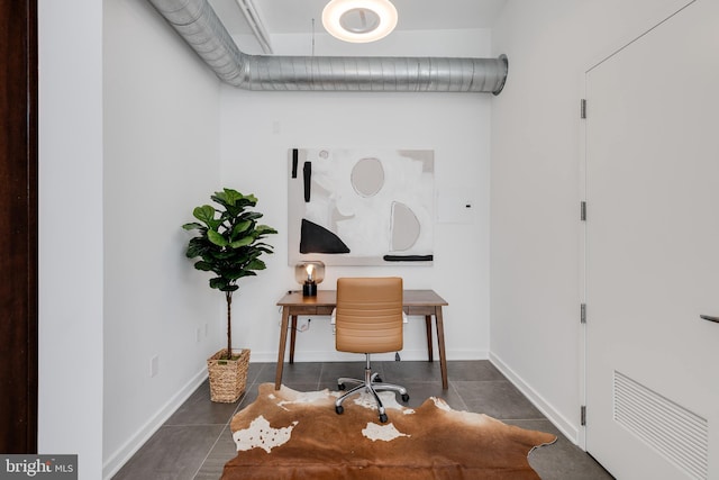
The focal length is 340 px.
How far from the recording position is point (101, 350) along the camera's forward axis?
93 centimetres

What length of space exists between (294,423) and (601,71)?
2.90 meters

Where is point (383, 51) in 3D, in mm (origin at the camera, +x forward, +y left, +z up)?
(3512, -252, 1971)

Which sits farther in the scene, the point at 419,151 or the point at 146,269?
the point at 419,151

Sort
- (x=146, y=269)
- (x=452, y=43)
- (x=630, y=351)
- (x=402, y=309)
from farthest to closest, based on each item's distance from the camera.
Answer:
(x=452, y=43)
(x=402, y=309)
(x=146, y=269)
(x=630, y=351)

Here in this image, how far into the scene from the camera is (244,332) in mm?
3516

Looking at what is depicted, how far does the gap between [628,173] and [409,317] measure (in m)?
2.32

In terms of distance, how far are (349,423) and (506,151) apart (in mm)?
2673

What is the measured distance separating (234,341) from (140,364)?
136 cm

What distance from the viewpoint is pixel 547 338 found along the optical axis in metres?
2.46

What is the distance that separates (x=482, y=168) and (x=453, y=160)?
32 centimetres

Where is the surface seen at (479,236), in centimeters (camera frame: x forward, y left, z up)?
(358, -128, 4)

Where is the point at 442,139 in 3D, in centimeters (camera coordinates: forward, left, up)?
(356, -88, 106)

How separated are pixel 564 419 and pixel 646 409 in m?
0.69

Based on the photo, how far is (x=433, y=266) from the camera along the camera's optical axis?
3576mm

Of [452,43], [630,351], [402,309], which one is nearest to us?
[630,351]

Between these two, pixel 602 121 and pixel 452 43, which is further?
pixel 452 43

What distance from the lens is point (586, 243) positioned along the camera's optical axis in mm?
2047

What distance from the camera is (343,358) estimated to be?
3.52m

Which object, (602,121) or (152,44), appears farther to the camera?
(152,44)

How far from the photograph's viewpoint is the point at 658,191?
157 cm

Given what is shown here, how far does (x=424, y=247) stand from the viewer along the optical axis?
354 cm

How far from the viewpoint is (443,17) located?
3.30 m
